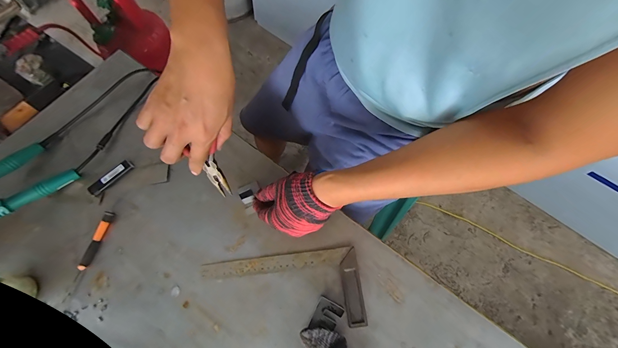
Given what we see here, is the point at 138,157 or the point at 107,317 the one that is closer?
the point at 107,317

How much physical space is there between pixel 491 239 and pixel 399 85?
113.9 centimetres

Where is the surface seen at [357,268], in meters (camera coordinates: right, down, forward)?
(0.077, 0.149, 0.413)

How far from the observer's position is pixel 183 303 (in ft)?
1.343

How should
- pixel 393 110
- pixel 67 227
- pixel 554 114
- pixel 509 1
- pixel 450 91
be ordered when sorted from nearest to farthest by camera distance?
pixel 509 1 < pixel 554 114 < pixel 450 91 < pixel 393 110 < pixel 67 227

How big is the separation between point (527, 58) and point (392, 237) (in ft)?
3.456

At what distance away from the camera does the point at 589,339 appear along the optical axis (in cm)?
99.5

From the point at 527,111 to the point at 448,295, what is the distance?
0.286m

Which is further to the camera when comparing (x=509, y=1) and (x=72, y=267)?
(x=72, y=267)

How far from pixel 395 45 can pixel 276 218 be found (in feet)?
0.846

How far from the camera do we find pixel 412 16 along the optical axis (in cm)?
24.7

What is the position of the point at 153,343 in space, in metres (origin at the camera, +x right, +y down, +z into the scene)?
(-0.230, 0.251, 0.390)

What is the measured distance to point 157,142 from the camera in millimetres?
315

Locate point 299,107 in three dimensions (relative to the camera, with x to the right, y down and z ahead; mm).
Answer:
(-20, -142, 565)

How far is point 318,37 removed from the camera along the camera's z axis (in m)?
0.481

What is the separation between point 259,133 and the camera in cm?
78.2

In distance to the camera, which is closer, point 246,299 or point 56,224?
point 246,299

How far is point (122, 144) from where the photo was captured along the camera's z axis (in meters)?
0.509

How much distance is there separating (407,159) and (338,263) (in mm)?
203

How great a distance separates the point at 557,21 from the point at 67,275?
0.657m

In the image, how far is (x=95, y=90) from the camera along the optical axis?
1.788 feet

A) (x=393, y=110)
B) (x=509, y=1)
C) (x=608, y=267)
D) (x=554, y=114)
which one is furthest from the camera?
(x=608, y=267)

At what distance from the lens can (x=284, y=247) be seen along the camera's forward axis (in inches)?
17.09
